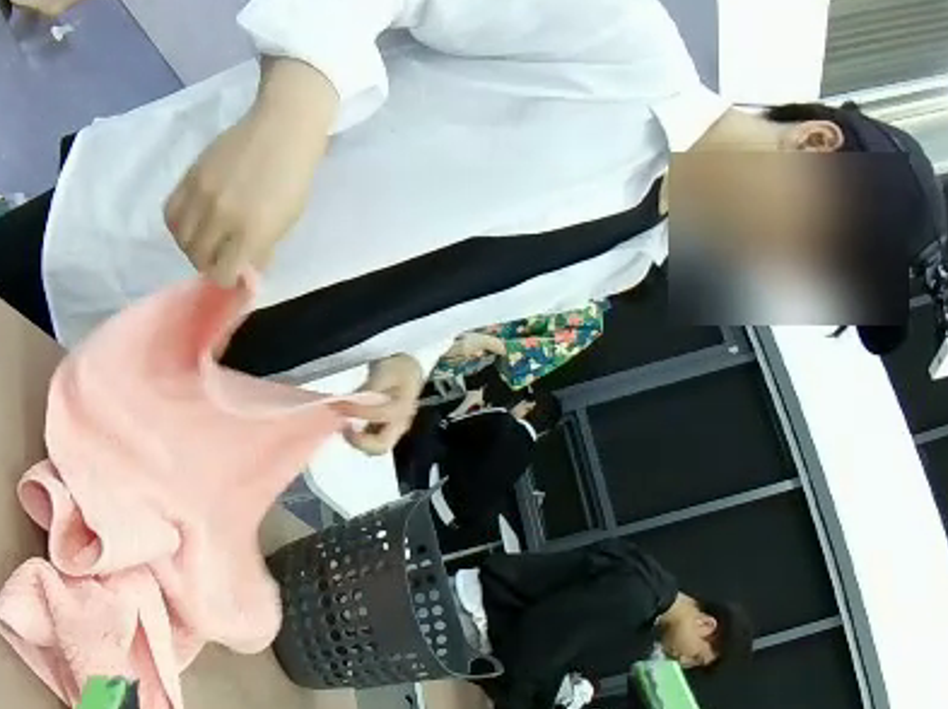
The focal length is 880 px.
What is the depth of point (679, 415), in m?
4.89
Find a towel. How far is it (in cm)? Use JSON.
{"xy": [174, 447], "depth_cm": 75.0}
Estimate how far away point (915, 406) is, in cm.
412.7
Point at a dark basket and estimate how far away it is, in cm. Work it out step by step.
Location: (372, 620)
Edges: (334, 527), (395, 682)
Size in pixels = sqrt((395 - 334)^2 + (682 - 527)^2) = 167 px
Actual size: about 20.0 cm
Depth = focal length * actual size / size in pixels = 880 * 20.0 / 167 = 105.4 cm
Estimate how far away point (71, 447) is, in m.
0.68
